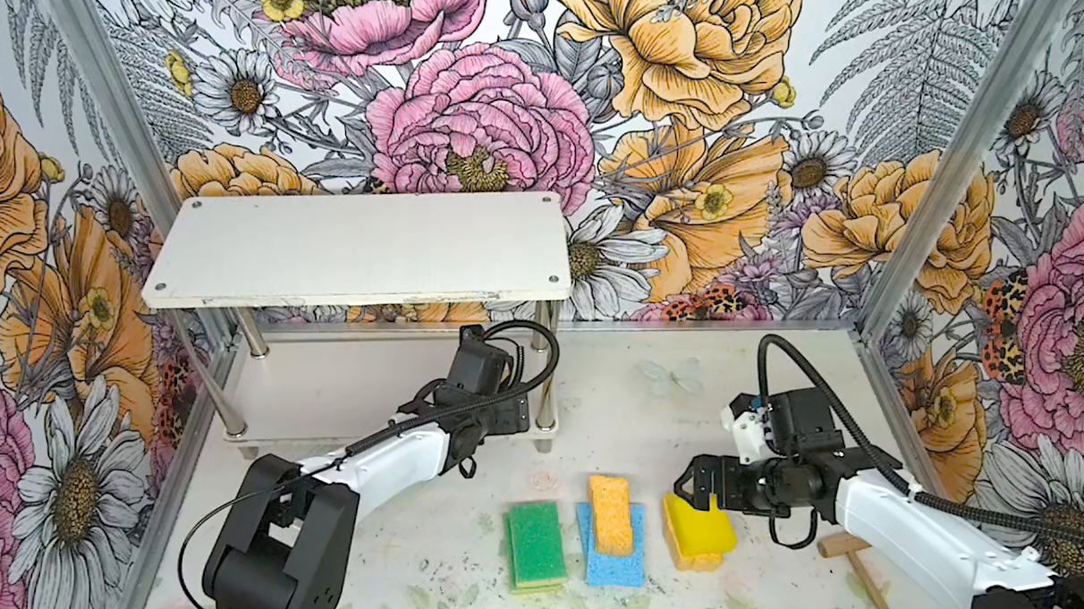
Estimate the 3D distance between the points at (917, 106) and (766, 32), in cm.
26.8
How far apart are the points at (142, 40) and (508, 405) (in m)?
0.684
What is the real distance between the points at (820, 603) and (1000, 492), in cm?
31.4
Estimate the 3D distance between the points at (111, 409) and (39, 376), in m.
0.147
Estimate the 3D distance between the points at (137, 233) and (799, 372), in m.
0.942
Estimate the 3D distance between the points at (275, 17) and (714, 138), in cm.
63.2
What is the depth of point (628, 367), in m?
1.198
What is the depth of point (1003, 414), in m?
0.952
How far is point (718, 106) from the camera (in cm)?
97.8
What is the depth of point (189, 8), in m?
0.873
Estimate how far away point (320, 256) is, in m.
0.849
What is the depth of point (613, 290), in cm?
123.4
